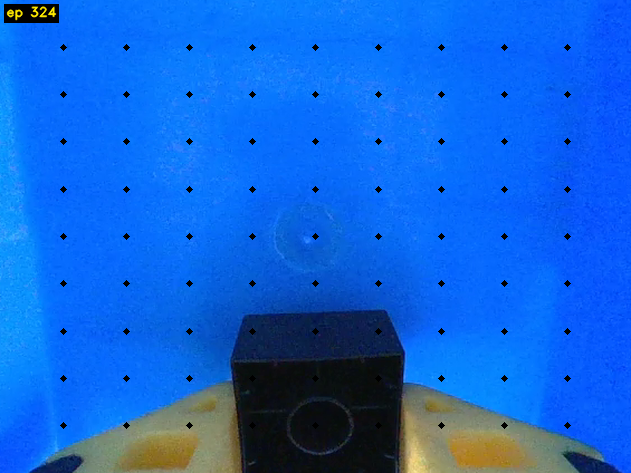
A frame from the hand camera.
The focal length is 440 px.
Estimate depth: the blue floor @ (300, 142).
I'd say 9.8 cm.
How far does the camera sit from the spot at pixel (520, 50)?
The depth is 9.6 cm.
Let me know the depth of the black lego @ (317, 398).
Maybe 7.9 cm.
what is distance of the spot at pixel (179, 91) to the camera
The depth is 9.4 cm.
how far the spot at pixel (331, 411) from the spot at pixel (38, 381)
Somewhere around 7.0 cm.
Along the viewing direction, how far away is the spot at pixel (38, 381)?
Somewhere near 10.1 cm.
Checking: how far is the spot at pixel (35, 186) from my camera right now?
About 9.5 cm from the camera.
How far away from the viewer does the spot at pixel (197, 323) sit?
10.5 cm from the camera.
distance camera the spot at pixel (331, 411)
Roughly 8.3 cm from the viewpoint.
